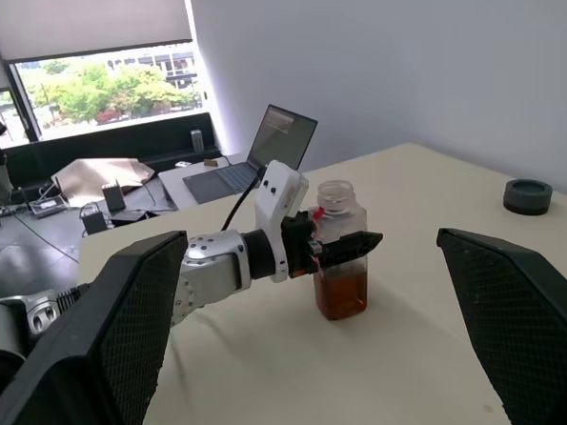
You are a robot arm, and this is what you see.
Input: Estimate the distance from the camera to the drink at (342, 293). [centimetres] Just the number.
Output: 40.3
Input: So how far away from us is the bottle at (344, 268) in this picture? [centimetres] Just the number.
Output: 38.9
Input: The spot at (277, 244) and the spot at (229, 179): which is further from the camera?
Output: spot at (229, 179)
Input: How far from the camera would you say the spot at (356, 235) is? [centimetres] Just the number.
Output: 36.8
